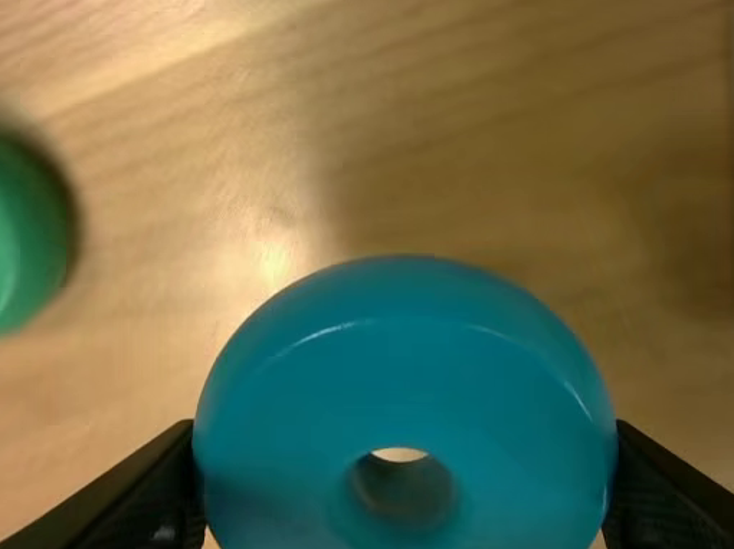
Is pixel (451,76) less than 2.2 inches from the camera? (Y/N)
N.
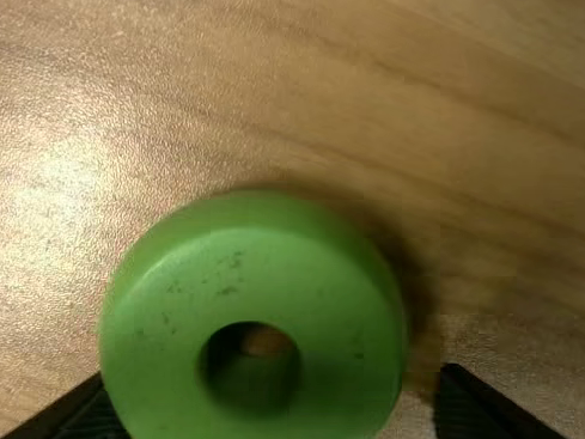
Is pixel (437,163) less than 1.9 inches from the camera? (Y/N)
N.
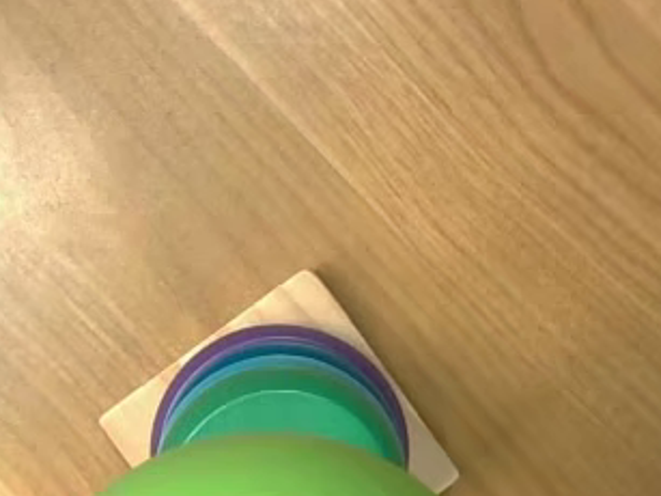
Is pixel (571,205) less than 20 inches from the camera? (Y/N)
Y.
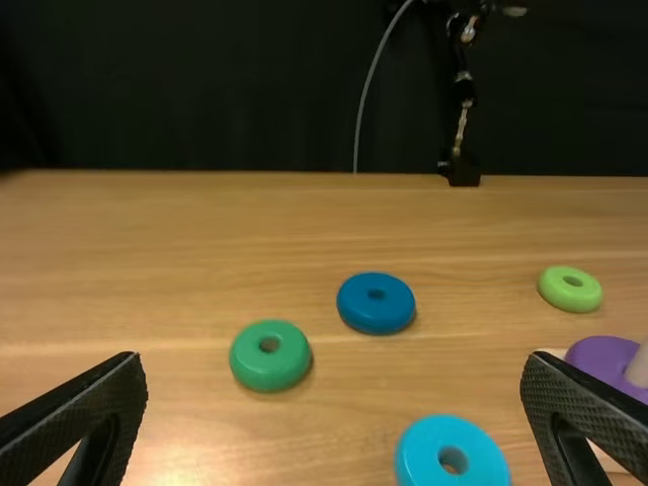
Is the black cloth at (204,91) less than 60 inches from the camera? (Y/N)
Y.
